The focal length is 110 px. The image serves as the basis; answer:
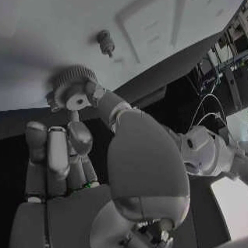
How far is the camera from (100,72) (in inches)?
5.84

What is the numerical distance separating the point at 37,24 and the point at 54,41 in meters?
0.02

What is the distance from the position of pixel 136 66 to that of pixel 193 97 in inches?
101.58

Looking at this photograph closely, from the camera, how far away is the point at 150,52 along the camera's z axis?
0.491 feet

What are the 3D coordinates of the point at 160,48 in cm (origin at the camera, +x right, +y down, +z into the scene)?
(6.4, -9.6, 15.1)

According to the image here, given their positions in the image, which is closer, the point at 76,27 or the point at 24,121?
the point at 76,27

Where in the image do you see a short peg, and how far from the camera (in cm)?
[104,40], 8.2 cm

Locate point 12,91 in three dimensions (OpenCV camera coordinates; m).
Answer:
(-0.118, -0.030, 0.067)

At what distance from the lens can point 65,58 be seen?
0.279 feet

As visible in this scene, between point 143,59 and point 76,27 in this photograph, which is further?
point 143,59

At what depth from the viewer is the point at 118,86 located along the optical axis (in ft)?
0.82

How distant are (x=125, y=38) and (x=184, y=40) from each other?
12.8 cm

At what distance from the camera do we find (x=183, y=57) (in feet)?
0.82

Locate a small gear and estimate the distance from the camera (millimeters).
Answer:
[74, 89], 112 millimeters

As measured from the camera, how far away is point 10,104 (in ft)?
0.26

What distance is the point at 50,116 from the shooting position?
0.21 meters

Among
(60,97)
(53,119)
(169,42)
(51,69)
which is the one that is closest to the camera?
(51,69)

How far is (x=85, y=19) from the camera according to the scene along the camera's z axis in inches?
2.38

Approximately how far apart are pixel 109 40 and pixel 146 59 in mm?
107
